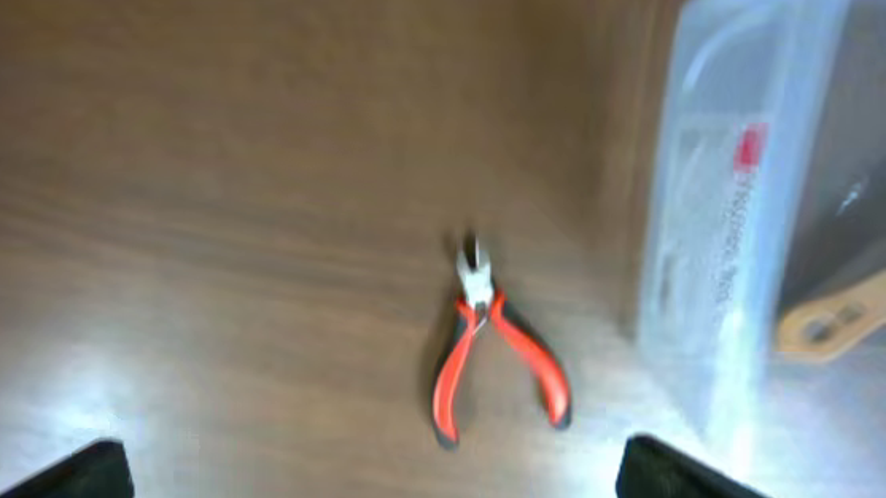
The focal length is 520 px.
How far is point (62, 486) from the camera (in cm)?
7.5
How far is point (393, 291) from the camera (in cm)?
25.5
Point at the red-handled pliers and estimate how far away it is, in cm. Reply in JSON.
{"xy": [481, 303], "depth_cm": 24.6}
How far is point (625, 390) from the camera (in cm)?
26.4
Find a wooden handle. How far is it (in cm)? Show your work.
Position in the image: (831, 322)
Opposite edges: (827, 298), (848, 348)
Span in the image = sqrt((848 - 827)^2 + (348 - 298)^2) = 54 px
Physical span: about 2.4 cm
Depth = focal length * physical span / span in the image = 520 * 2.4 / 54 = 23.1 cm
